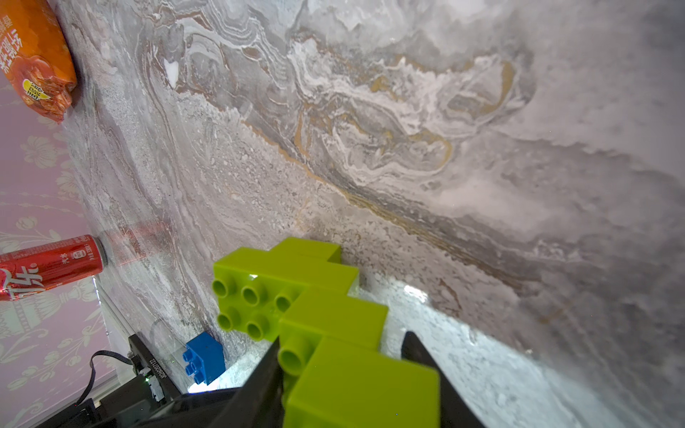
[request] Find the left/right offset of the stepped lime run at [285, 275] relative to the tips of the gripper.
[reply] 2.5cm left
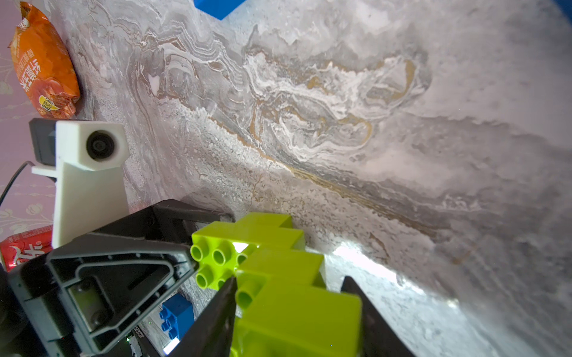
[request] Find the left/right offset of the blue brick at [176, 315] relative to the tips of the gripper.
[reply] 12.2cm left
